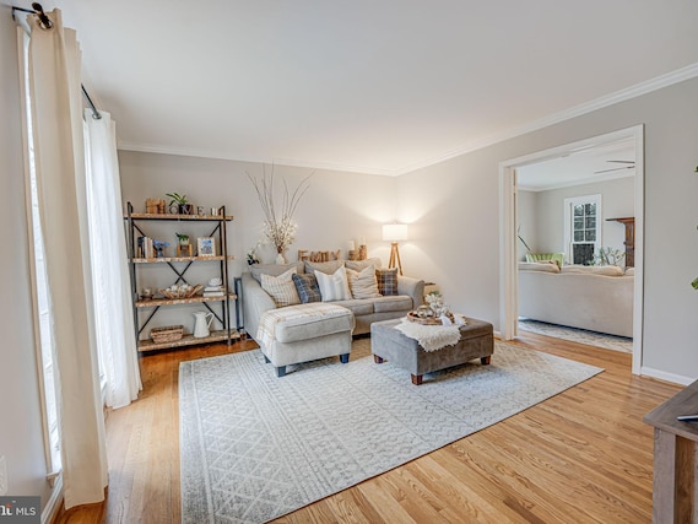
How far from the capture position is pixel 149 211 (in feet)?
12.7

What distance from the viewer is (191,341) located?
3.97 metres

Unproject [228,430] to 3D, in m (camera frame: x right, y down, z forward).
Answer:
(-0.78, 1.08, 2.18)

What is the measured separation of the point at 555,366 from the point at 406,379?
1.45 meters

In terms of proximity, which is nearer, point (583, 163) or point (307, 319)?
point (307, 319)

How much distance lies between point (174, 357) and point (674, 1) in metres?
4.77

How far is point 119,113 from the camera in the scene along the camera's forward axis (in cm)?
313

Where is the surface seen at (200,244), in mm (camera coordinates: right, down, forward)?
(-1799, -209, 4098)

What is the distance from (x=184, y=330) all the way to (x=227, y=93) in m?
2.88

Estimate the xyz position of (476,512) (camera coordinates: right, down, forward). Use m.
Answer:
(0.56, 1.10, 1.49)

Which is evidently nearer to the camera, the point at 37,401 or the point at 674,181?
the point at 37,401

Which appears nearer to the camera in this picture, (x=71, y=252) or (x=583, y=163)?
(x=71, y=252)

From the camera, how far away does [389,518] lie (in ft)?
4.80

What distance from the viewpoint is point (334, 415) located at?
2.35m

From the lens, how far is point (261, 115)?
10.6 ft

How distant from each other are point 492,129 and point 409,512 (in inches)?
146

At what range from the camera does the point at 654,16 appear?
6.34 feet

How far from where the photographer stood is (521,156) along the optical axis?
3746 millimetres

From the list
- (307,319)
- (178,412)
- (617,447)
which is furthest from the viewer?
(307,319)

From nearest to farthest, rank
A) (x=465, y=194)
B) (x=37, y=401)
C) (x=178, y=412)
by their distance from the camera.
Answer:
1. (x=37, y=401)
2. (x=178, y=412)
3. (x=465, y=194)

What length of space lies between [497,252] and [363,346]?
1958mm

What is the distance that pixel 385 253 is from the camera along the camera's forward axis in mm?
5818

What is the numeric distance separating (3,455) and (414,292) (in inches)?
156
